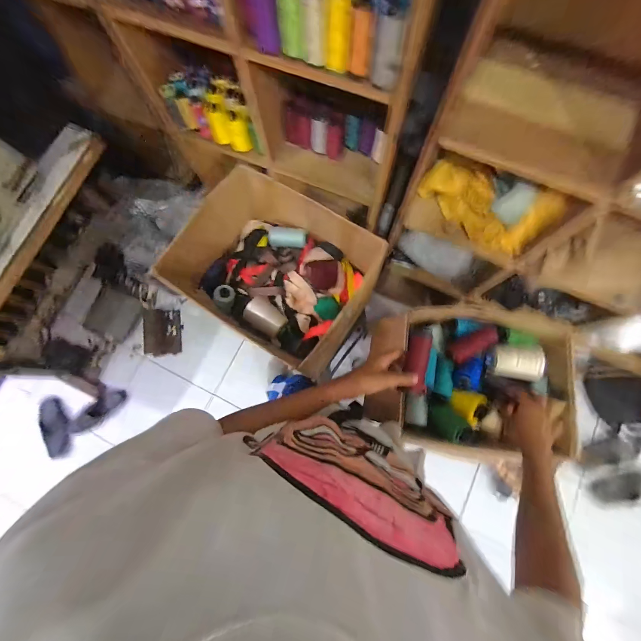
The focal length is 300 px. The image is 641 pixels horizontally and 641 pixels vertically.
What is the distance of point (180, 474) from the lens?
0.729ft

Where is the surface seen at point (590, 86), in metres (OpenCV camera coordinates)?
(0.514, -0.445, 0.567)

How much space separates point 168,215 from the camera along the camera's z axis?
121.3 centimetres

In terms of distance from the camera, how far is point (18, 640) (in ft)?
0.390

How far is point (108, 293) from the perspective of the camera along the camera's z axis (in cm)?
144.6

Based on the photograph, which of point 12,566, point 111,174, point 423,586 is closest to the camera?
point 12,566

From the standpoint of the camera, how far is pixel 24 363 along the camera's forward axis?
142.0 cm

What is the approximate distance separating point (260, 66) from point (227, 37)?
8.3cm

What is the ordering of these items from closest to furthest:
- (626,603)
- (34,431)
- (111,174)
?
(111,174), (626,603), (34,431)

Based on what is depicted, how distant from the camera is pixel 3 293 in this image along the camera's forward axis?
84.8cm

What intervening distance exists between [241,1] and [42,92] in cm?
81.2

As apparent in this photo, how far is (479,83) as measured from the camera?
25.69 inches

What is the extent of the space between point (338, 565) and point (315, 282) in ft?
2.343

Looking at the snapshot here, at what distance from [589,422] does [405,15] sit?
1.650m

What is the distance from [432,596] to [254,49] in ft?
2.861

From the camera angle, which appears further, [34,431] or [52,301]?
[34,431]

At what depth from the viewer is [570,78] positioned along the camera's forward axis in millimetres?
583

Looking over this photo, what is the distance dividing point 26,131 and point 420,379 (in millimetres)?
1356

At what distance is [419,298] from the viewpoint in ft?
4.683

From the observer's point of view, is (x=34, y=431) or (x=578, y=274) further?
(x=34, y=431)

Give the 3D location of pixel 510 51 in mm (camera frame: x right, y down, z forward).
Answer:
(396, -561, 622)

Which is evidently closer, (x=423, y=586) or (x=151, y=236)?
(x=423, y=586)

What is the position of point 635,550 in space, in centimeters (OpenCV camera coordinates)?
(144.0, 105.5, 136.3)
